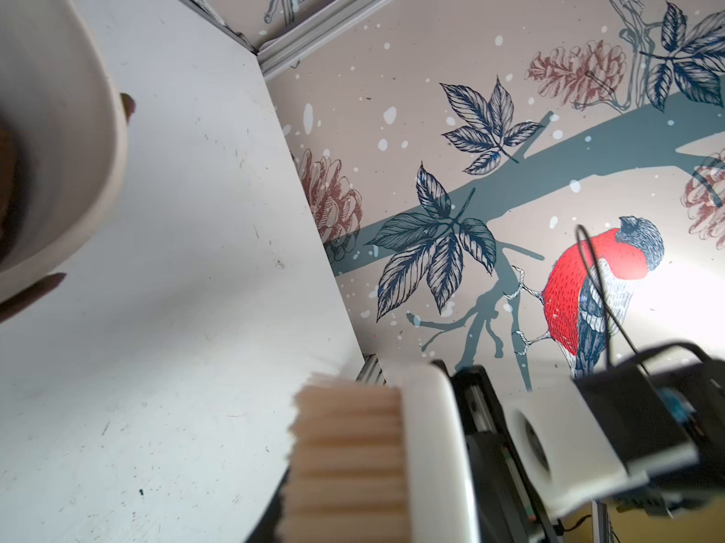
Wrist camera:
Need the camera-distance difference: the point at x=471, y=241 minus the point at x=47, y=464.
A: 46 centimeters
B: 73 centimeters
A
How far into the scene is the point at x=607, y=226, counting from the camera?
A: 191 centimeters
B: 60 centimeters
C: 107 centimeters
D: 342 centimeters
B
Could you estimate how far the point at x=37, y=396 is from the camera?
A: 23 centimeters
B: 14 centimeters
A
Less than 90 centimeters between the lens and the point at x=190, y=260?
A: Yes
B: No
A
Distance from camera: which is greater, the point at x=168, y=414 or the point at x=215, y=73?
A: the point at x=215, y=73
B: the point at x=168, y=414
A
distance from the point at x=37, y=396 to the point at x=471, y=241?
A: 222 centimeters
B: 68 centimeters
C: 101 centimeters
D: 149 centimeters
B
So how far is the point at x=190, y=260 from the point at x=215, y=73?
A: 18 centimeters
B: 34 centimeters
B
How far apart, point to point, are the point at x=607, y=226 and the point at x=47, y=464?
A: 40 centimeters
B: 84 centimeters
B
